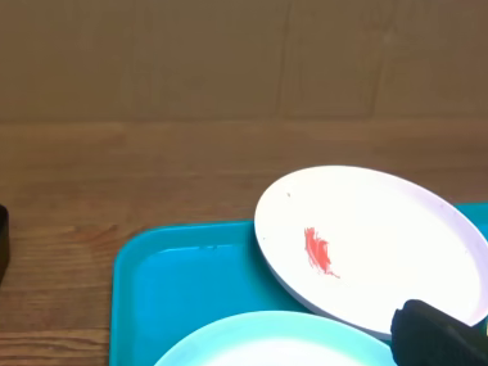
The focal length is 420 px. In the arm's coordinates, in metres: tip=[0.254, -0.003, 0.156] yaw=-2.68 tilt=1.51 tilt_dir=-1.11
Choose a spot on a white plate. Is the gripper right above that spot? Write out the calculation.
White plate: pixel (398, 251)
Going straight down, the gripper lands: below the picture
Offset right in the picture ≈ 0.180 m
Offset up in the picture ≈ 0.209 m
Picture right, in the arm's axes = (cos(yaw), sin(yaw)) = (cos(-2.68), sin(-2.68)) = (-0.895, -0.445)
Picture up, in the arm's axes = (-sin(yaw), cos(yaw)) = (0.445, -0.895)
Move = offset right × picture right + offset up × picture up = 0.180 × (-0.895, -0.445) + 0.209 × (0.445, -0.895) = (-0.068, -0.267) m
Goal = tip + move = (0.254, -0.003) + (-0.068, -0.267) = (0.186, -0.270) m
Length of the move = √((-0.068)² + (-0.267)²) = 0.276 m
Lined up (within 0.02 m)? 0.276 ≥ 0.02, so no
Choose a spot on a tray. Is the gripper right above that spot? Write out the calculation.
Tray: pixel (193, 276)
Going straight down, the gripper lands: below the picture
Offset right in the picture ≈ 0.005 m
Offset up in the picture ≈ 0.184 m
Picture right, in the arm's axes = (cos(yaw), sin(yaw)) = (cos(-2.68), sin(-2.68)) = (-0.895, -0.445)
Picture up, in the arm's axes = (-sin(yaw), cos(yaw)) = (0.445, -0.895)
Move = offset right × picture right + offset up × picture up = 0.005 × (-0.895, -0.445) + 0.184 × (0.445, -0.895) = (0.077, -0.167) m
Goal = tip + move = (0.254, -0.003) + (0.077, -0.167) = (0.331, -0.170) m
Length of the move = √(0.077² + (-0.167)²) = 0.184 m
Lined up (within 0.02 m)? 0.184 ≥ 0.02, so no
